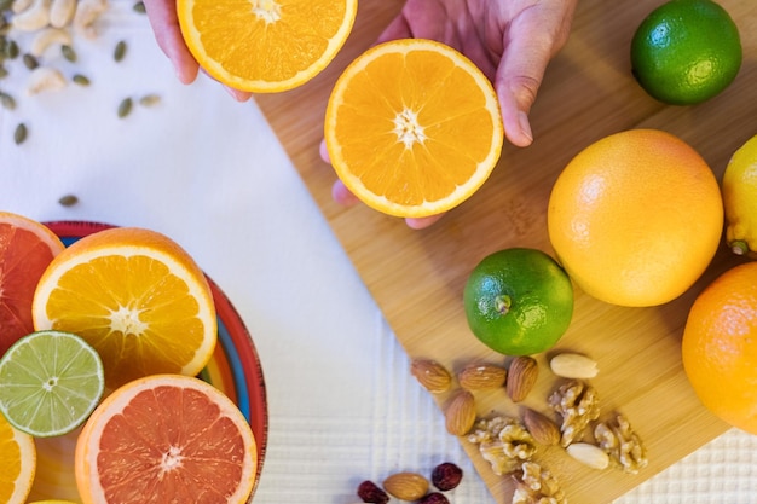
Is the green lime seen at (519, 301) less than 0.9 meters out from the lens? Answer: Yes
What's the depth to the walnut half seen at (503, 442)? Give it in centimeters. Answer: 54.9 centimeters from the camera.
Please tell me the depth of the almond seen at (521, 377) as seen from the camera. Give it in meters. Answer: The camera is 0.550 meters from the almond seen at (521, 377).
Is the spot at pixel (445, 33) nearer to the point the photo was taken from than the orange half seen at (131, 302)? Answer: No
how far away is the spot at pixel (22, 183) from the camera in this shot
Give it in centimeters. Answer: Around 59.5 centimeters.
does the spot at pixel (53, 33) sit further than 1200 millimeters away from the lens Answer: No
